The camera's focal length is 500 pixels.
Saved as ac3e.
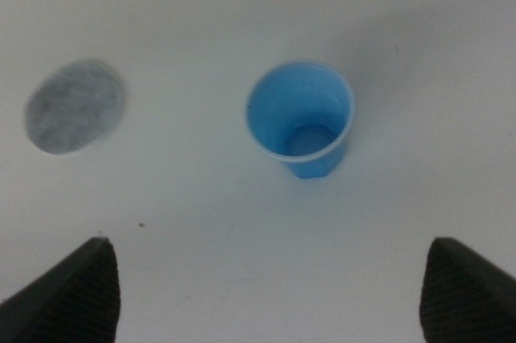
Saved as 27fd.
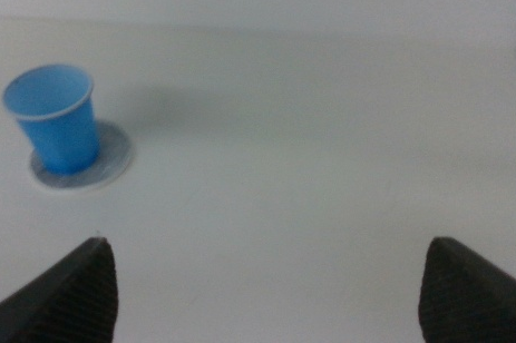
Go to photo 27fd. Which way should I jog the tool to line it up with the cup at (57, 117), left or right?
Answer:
left
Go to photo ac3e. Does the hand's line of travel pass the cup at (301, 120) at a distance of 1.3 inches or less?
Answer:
no
